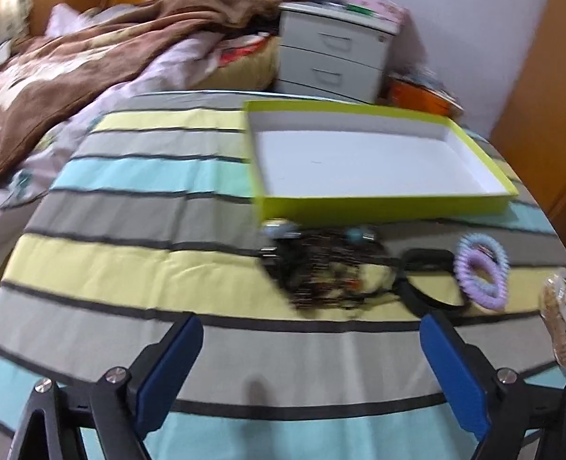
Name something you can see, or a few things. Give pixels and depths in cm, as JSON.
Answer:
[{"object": "striped cloth", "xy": [134, 258], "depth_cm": 18.1}]

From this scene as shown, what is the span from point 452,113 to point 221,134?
1.158 meters

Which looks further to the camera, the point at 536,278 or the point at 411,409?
the point at 536,278

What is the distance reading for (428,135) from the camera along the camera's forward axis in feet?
1.108

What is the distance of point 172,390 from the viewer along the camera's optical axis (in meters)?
0.081

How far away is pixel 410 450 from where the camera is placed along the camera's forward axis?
11.5 cm

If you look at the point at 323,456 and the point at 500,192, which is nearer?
the point at 323,456

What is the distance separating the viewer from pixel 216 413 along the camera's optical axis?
0.125 m

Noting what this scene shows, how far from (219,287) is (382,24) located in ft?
3.231

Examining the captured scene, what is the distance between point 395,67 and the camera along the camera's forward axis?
1.165 metres

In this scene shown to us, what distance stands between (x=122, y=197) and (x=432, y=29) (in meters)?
1.426

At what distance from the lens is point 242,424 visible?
0.406 ft

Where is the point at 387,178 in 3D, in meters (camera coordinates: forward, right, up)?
(0.265, 0.100, 0.050)

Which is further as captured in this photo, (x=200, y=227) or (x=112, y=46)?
(x=112, y=46)

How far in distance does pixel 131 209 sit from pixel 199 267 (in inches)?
3.23

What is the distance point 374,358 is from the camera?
15.3 cm

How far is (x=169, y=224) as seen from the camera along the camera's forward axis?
20.3 centimetres

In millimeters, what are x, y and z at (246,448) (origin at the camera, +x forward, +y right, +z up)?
(115, -21, -108)
